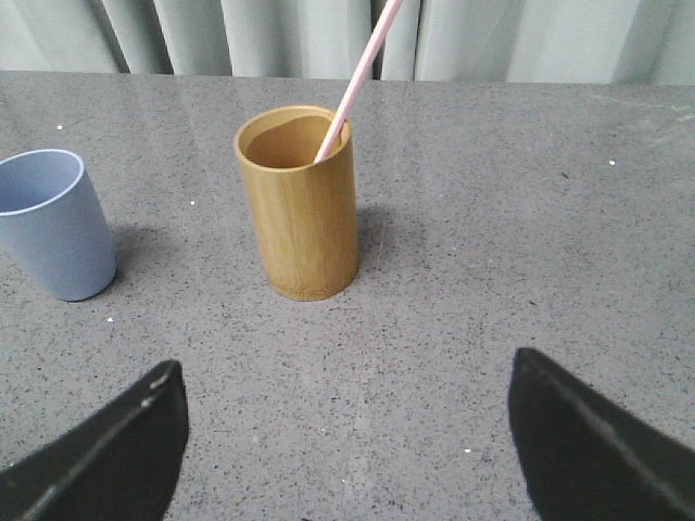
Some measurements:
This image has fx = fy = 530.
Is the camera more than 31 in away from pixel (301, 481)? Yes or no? no
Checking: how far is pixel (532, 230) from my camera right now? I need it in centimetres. 47.0 cm or so.
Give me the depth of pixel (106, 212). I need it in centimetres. Pixel (106, 212) sits about 52.1 cm away.
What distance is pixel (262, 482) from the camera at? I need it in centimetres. Approximately 32.5 cm.
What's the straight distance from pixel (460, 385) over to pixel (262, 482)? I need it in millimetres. Close to 143 mm.
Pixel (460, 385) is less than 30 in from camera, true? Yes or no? yes
